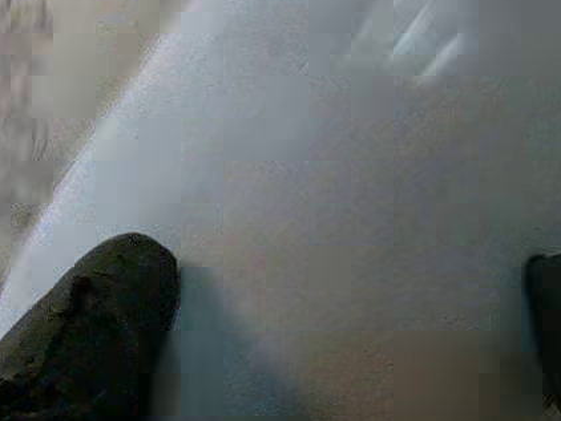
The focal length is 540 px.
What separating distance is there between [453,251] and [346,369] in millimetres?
30

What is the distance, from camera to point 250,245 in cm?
10.5

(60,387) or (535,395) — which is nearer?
(60,387)

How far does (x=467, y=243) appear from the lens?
10.0 centimetres

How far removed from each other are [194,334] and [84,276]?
24 mm

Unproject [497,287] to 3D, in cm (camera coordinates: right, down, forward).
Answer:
(3.9, 1.4, 9.6)

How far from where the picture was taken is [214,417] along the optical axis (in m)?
0.089

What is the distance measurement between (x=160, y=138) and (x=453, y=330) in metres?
0.077

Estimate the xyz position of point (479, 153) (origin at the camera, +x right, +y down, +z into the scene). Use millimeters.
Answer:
(41, -12, 109)

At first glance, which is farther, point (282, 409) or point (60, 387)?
point (282, 409)

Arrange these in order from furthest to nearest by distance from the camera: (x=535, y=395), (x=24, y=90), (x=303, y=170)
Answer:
(x=24, y=90) > (x=303, y=170) > (x=535, y=395)

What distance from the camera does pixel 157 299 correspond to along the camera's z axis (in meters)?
0.090

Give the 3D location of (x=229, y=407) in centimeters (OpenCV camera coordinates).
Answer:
(-0.8, 3.3, 9.0)

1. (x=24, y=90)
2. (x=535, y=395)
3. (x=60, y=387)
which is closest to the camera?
(x=60, y=387)

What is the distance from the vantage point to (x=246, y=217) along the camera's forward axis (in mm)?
108

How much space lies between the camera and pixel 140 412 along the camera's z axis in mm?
83

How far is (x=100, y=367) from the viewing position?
71mm

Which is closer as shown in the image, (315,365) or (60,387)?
(60,387)

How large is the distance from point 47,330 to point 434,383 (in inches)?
2.40

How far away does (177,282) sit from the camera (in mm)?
101

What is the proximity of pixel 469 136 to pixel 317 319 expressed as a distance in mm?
50

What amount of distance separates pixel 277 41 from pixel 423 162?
0.047 m

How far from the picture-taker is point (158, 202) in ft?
0.381
